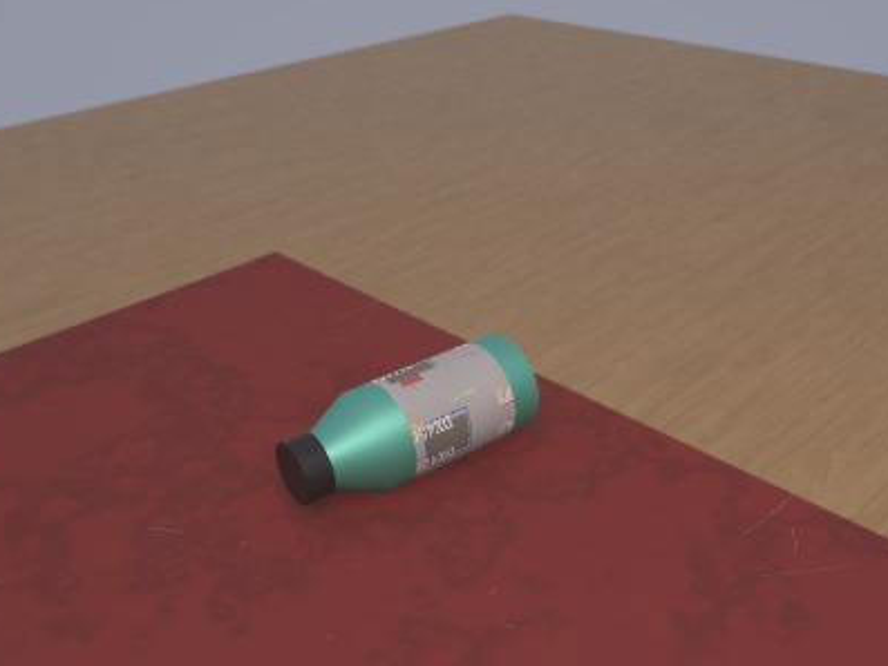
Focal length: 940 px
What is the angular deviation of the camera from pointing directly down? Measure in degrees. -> 61°
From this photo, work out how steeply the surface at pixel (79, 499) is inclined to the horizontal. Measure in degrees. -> 0°
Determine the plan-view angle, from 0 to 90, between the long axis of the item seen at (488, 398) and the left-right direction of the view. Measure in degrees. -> 36°
